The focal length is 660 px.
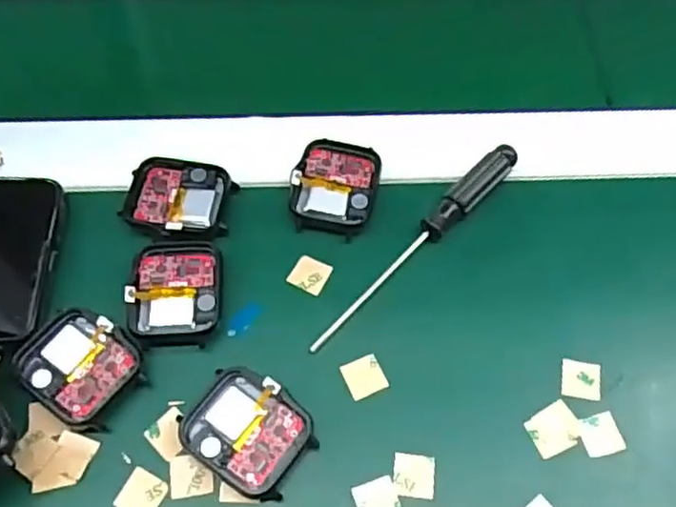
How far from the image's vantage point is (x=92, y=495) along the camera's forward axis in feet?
0.798

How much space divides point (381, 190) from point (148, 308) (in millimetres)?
116

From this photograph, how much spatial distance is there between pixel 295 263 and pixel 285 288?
13 mm

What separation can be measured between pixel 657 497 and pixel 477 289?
0.344ft

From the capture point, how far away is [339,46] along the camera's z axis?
3.021 ft

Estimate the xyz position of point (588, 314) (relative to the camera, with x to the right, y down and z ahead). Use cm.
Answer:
(10.9, 2.7, 28.5)

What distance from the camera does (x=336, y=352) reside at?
271 mm

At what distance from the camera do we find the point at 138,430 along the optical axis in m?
0.255

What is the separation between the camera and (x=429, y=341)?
0.275m

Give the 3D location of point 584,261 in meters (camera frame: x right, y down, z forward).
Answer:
(0.112, 0.004, 0.297)

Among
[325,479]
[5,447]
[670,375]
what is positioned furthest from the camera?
[670,375]

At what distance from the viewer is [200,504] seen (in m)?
0.243

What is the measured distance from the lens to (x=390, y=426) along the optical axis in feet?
0.846

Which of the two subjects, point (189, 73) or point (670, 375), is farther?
point (189, 73)

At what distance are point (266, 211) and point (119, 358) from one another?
0.090 meters

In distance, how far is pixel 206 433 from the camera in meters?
0.248

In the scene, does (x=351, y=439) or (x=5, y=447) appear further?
(x=351, y=439)

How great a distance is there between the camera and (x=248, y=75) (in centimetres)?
89.7

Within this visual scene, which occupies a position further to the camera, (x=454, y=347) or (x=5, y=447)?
(x=454, y=347)

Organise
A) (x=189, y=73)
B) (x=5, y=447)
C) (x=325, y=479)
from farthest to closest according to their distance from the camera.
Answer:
(x=189, y=73), (x=325, y=479), (x=5, y=447)

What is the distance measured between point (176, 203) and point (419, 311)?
11.7 centimetres

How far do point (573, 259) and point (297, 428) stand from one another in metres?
0.145

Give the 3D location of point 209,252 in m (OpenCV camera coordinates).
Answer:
(-0.055, -0.001, 0.284)
